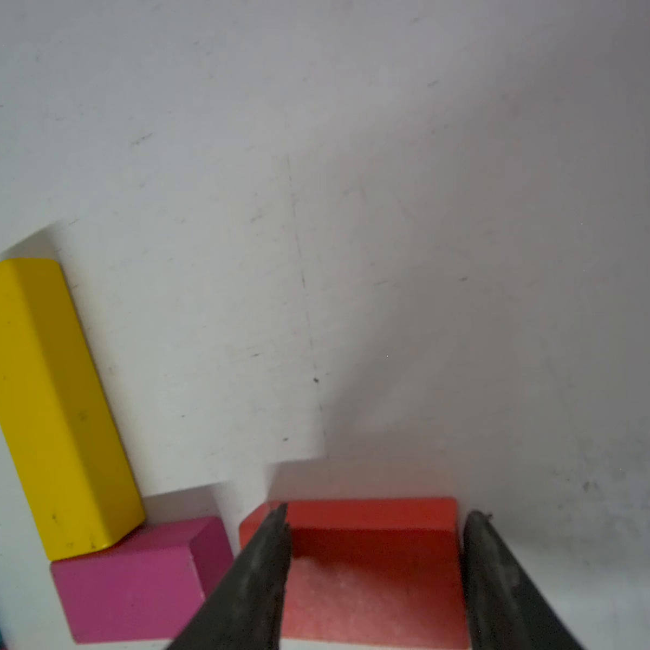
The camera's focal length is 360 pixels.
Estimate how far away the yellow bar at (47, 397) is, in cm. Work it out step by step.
Real size: about 8.9 cm
Edge pixels: (1, 263), (101, 549)
Apparent size = sqrt((101 - 1)^2 + (549 - 263)^2) = 303 px
Depth = focal length * real size / apparent size = 360 * 8.9 / 303 = 10.6 cm
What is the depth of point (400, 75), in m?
0.095
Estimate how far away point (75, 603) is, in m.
0.122
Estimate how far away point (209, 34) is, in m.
0.104
